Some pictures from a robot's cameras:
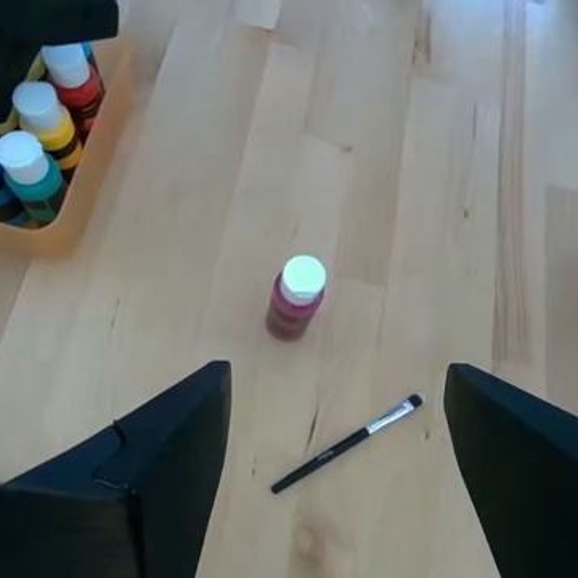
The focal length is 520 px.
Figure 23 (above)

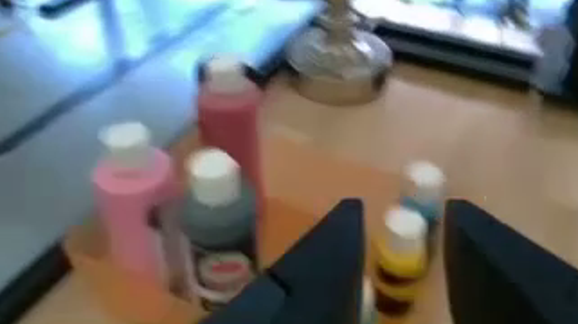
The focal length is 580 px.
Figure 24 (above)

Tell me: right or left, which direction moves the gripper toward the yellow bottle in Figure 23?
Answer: left
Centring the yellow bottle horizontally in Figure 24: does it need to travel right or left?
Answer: left
